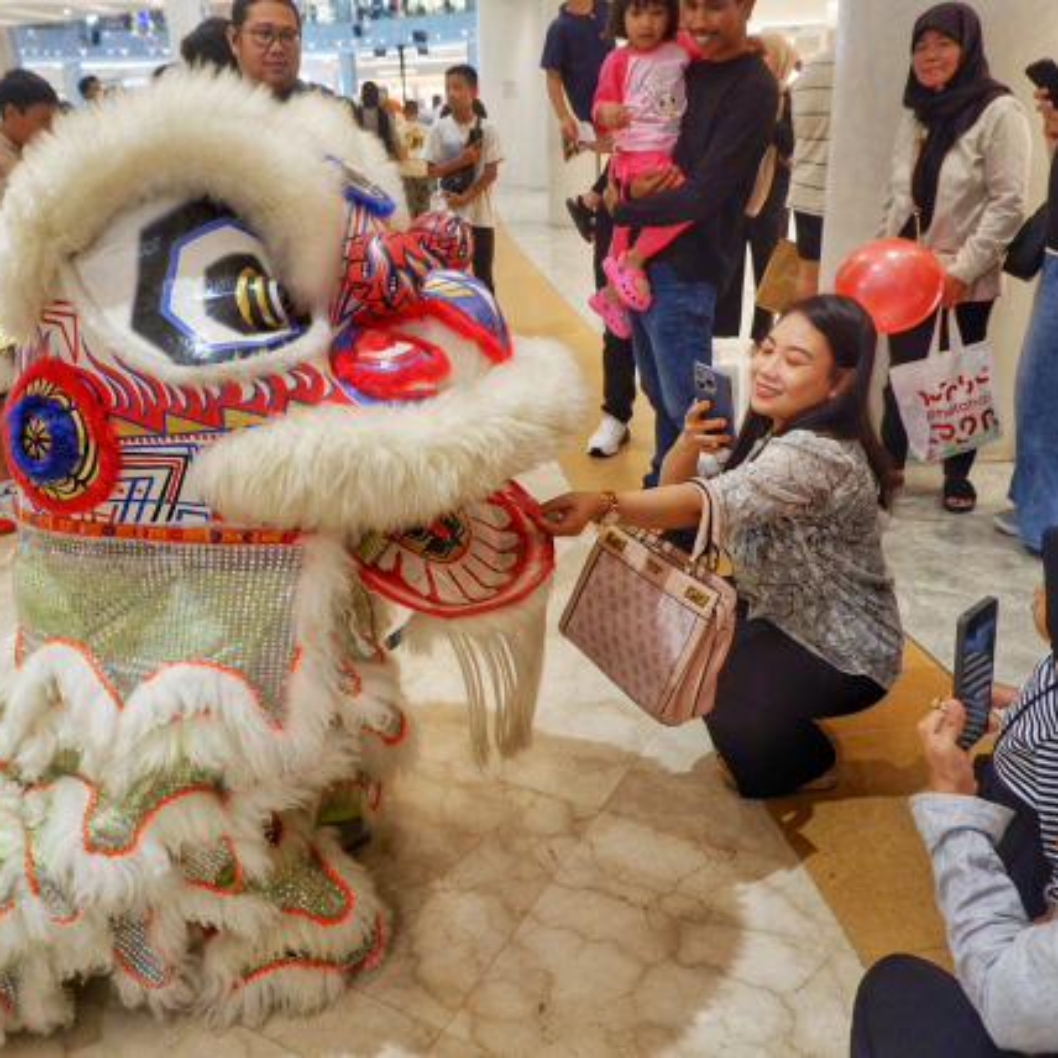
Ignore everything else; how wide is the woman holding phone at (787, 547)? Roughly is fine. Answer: 2 feet
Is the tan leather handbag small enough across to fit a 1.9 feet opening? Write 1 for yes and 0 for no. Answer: 1
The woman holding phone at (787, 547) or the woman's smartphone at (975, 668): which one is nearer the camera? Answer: the woman's smartphone
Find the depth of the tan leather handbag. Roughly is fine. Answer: 6 feet
